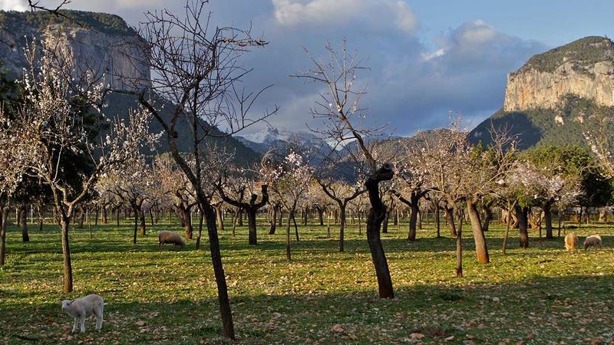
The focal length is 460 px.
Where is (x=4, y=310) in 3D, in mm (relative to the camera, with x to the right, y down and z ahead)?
(-10568, 4848, 15976)

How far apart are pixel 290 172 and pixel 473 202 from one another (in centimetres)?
2015

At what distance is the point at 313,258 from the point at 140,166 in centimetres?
2309

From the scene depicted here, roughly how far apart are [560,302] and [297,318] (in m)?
9.77

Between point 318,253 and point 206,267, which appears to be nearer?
point 206,267

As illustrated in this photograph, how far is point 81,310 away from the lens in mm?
12630

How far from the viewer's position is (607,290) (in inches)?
751

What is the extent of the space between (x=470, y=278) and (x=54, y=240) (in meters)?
41.4

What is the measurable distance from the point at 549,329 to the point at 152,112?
12.3 metres

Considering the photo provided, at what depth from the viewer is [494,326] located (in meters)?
13.2

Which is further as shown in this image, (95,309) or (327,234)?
(327,234)

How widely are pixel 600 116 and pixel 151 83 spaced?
49.4 feet

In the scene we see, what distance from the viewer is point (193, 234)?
188 ft

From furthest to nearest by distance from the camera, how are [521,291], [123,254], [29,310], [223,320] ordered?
1. [123,254]
2. [521,291]
3. [29,310]
4. [223,320]

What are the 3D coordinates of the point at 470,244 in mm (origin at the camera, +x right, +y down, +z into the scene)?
(16133, 7104, 46056)

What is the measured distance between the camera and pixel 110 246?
40.0 meters

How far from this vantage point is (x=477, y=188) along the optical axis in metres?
26.6

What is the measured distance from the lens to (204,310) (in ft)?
52.1

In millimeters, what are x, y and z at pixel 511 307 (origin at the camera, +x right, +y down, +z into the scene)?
(6992, 4634, 15932)

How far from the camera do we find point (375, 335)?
473 inches

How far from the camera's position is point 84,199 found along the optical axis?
33.1 metres

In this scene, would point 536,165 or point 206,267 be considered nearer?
point 206,267

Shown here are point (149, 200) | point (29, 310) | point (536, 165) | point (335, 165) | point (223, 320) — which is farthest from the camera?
point (149, 200)
